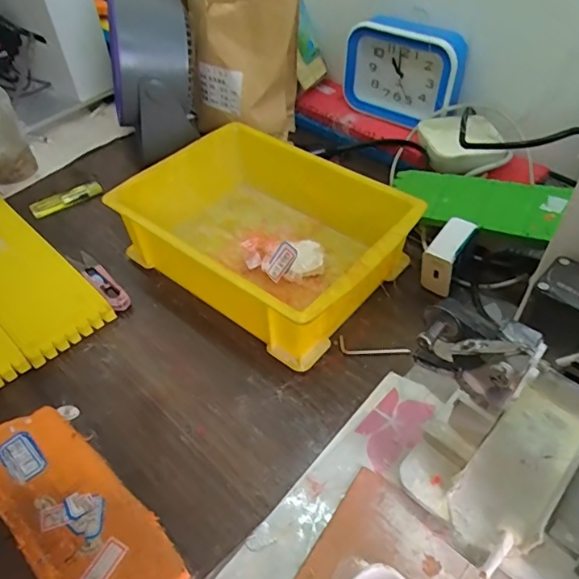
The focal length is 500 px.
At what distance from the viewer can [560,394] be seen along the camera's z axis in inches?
13.83

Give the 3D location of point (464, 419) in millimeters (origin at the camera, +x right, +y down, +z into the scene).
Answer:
(114, 84, 327)

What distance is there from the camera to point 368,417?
387mm

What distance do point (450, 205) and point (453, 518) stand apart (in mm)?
287

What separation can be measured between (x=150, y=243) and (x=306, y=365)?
0.199 m

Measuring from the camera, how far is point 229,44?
56.5 cm

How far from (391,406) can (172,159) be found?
326 mm

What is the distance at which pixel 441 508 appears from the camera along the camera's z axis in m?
0.316

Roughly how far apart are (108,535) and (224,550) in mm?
75

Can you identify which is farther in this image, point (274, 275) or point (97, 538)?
point (274, 275)

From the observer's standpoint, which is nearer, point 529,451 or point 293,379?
point 529,451

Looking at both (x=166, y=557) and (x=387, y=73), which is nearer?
(x=166, y=557)

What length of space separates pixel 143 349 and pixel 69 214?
24.1cm

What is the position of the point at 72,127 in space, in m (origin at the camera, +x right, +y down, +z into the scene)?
(-0.311, -0.232, 0.725)

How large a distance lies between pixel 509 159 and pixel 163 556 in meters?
0.495

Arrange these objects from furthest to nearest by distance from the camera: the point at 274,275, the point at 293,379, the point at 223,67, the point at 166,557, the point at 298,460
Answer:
the point at 223,67, the point at 274,275, the point at 293,379, the point at 298,460, the point at 166,557

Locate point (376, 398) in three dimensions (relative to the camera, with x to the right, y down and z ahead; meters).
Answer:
(0.069, 0.086, 0.397)

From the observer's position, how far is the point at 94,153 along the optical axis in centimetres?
67.3

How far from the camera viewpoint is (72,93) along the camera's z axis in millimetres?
734

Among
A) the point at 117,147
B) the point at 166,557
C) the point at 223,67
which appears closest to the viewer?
the point at 166,557

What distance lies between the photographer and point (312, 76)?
26.83 inches

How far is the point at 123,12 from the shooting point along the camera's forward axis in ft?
1.720

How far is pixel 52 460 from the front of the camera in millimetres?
361
